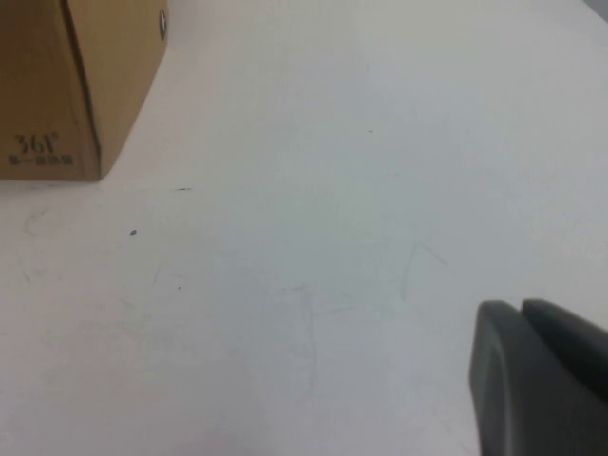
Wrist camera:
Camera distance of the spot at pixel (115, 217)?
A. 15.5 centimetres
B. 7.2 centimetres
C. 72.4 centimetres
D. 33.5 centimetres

D.

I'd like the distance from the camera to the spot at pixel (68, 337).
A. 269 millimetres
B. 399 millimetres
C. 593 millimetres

A.

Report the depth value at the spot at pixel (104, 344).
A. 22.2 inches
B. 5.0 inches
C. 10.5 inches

C.

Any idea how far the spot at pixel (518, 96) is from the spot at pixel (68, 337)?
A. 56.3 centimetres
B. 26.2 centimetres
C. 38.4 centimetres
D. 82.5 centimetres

C.

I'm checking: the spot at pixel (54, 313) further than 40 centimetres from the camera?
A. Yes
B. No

B.

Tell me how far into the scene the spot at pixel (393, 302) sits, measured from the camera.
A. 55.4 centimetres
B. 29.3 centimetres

B.

